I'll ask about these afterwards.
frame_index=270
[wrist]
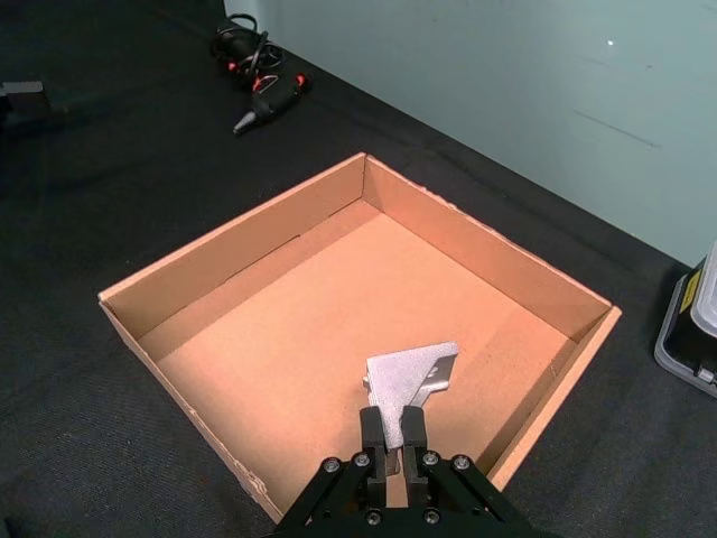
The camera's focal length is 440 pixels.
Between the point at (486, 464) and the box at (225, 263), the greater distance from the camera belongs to the box at (225, 263).
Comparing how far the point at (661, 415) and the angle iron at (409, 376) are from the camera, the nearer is the angle iron at (409, 376).
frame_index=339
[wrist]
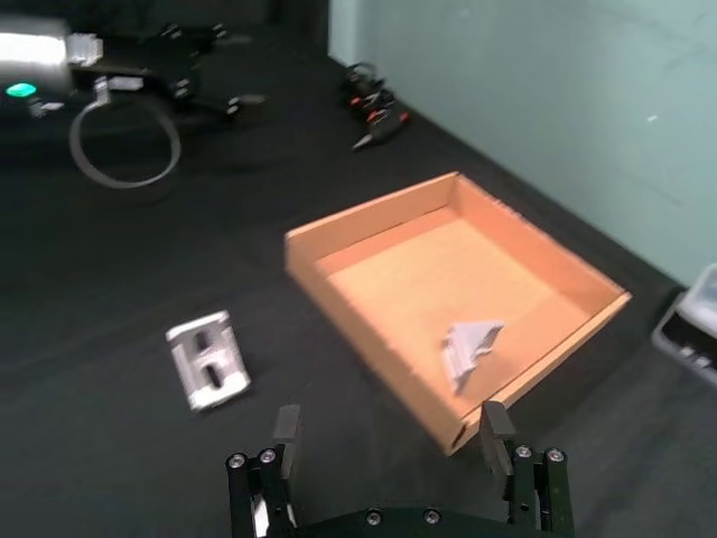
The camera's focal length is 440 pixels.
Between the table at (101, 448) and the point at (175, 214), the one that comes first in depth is the table at (101, 448).
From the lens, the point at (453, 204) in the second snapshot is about 47.0 cm away.
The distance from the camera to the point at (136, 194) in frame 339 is 42.4 cm.
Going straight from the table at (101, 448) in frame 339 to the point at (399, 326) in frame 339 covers 21.5 cm.
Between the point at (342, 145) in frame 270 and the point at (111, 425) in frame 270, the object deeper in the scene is the point at (342, 145) in frame 270.
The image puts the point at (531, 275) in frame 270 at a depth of 27.9 cm.
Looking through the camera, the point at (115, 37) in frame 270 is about 51.6 cm away.
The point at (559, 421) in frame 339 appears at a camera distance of 31.2 cm.
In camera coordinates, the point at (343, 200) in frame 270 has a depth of 33.8 cm.
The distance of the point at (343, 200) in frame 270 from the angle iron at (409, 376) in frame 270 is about 20.3 cm.
